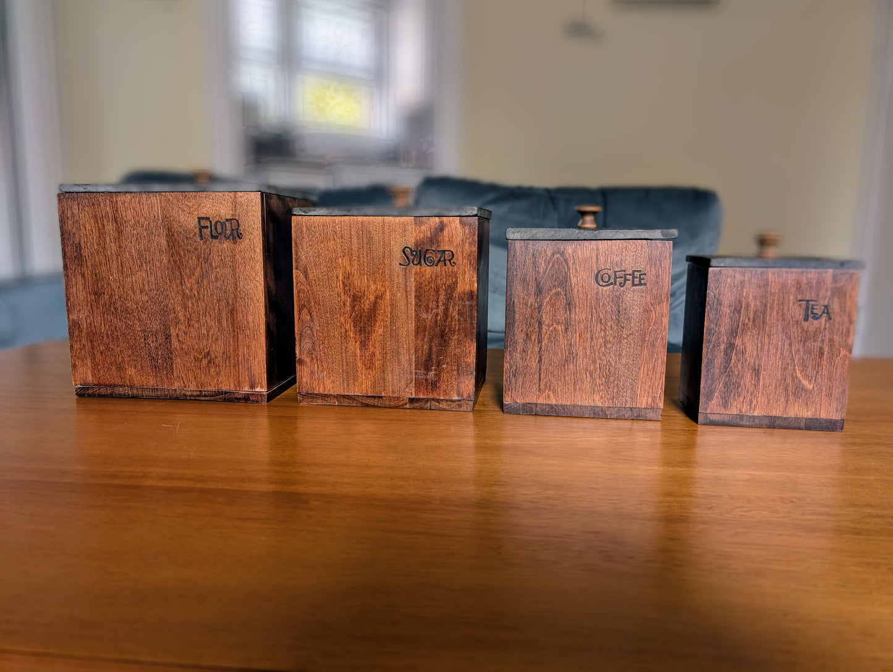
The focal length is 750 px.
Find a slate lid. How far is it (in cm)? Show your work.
Location: (184, 188)
Endpoints: (59, 188), (314, 194)
Span in pixels = √((314 - 59)² + (194 - 188)²) = 255 px
Actual span ≈ 23.0 cm
Depth = focal length × actual span / span in pixels = 750 × 23.0 / 255 = 67.6 cm
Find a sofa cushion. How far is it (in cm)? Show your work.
Location: (563, 215)
Endpoints: (415, 202), (718, 236)
Span in pixels = √((718 - 415)² + (236 - 202)²) = 305 px
Actual span ≈ 59.3 cm
Depth = focal length × actual span / span in pixels = 750 × 59.3 / 305 = 145.8 cm
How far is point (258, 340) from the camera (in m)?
0.691
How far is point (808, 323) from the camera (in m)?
0.621
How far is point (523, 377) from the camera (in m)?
0.670
